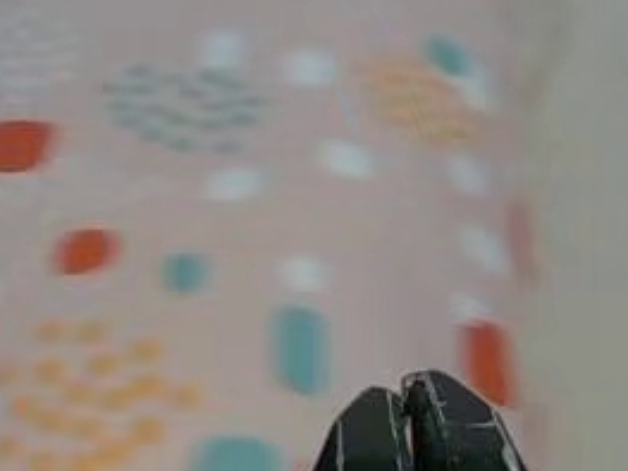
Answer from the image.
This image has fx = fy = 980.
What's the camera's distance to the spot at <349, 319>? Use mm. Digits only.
312
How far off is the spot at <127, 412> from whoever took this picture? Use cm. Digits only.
28.0
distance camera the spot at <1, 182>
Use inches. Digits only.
13.3
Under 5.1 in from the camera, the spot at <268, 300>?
no
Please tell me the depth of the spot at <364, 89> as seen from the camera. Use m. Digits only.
0.383
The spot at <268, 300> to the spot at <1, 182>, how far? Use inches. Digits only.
4.1
